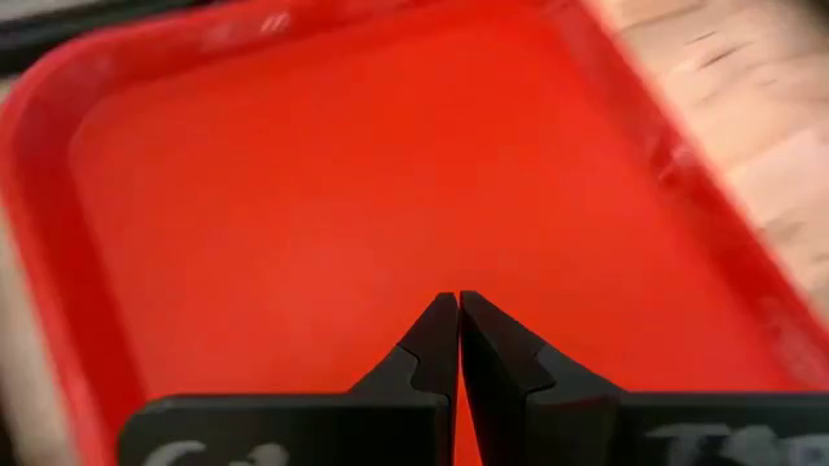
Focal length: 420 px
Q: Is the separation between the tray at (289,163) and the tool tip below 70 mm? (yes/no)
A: No.
